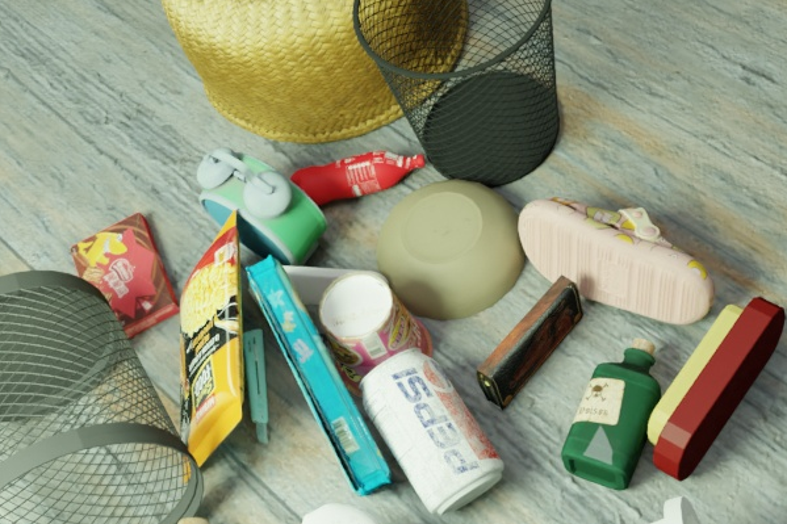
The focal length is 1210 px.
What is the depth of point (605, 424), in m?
1.028
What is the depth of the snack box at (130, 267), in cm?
128.9
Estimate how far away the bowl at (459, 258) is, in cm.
118.8
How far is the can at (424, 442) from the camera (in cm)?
107.1
